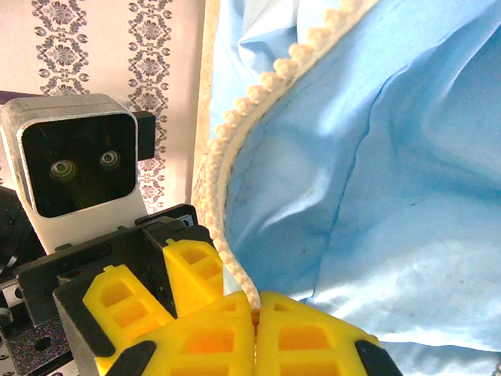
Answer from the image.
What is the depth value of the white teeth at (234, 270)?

about 7.8 cm

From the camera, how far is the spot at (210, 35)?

about 46.7 cm

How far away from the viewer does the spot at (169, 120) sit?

about 59.9 cm

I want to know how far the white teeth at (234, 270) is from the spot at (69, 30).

about 56.4 cm

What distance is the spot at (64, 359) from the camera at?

about 13.3 cm

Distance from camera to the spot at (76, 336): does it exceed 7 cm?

yes

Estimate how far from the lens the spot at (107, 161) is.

about 12.5 cm

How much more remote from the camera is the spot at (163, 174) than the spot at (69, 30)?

about 15.2 cm

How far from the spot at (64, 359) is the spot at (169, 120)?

about 51.7 cm

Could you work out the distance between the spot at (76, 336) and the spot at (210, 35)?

about 46.4 cm

